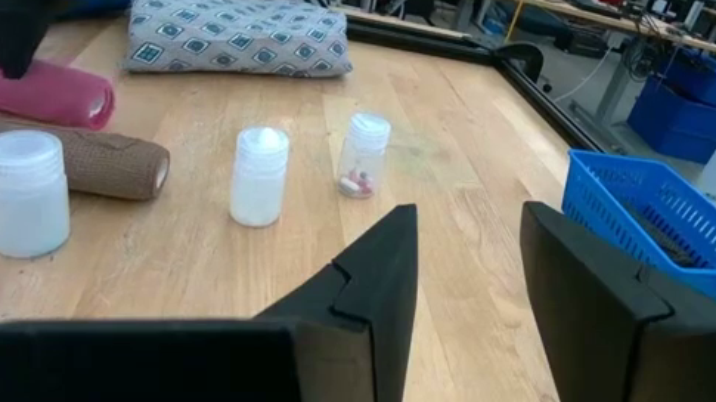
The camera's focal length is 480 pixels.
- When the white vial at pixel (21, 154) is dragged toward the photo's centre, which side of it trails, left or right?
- Left
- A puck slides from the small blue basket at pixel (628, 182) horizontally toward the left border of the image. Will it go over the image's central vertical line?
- Yes
